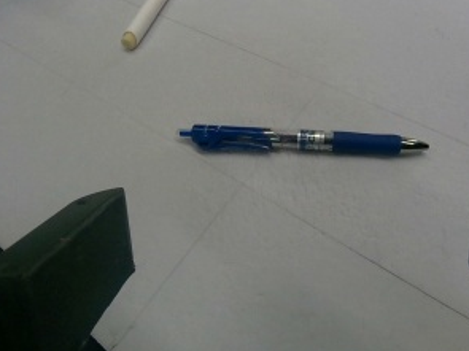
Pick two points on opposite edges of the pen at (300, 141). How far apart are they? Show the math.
Real size ~ 14.9 cm
Endpoints: (180, 136), (426, 147)
Apparent size = sqrt((426 - 180)**2 + (147 - 136)**2) = 246 px
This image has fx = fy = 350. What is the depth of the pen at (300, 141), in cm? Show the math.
Distance from the camera = focal length * real size / apparent size = 350 * 14.9 / 246 = 21.2 cm
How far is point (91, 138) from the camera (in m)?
0.23
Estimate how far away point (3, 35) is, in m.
0.29
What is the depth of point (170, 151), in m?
0.22
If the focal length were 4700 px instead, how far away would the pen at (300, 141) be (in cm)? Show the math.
Distance from the camera = focal length * real size / apparent size = 4700 * 14.9 / 246 = 284.7 cm
